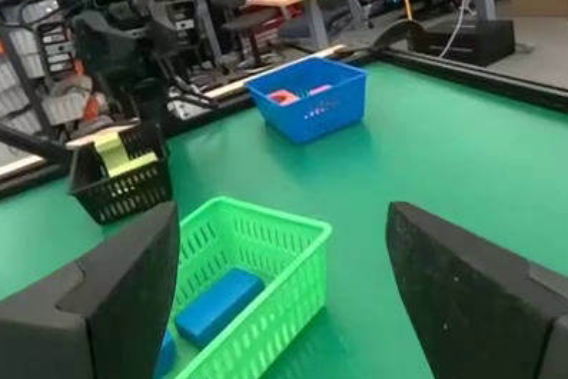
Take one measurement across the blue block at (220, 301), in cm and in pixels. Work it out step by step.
Real size ≈ 5.9 cm
Edges: (184, 338), (250, 273)
Size in the image = √((250 - 184)² + (338 - 273)²) = 93 px
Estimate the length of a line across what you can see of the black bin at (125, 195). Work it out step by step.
Real size ≈ 10.2 cm
Edges: (69, 194), (167, 158)
Size in the image = √((167 - 69)² + (194 - 158)²) = 104 px
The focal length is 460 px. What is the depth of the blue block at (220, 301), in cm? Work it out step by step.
Distance = focal length × real size / size in the image = 460 × 5.9 / 93 = 29.2 cm
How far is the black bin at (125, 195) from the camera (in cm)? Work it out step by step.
Distance = focal length × real size / size in the image = 460 × 10.2 / 104 = 45.1 cm
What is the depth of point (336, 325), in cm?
28.3
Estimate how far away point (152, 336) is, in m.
0.084
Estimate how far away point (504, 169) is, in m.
0.377
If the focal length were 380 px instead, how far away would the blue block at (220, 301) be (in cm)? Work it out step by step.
Distance = focal length × real size / size in the image = 380 × 5.9 / 93 = 24.1 cm
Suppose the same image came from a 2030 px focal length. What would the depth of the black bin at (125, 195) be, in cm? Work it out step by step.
Distance = focal length × real size / size in the image = 2030 × 10.2 / 104 = 199.1 cm
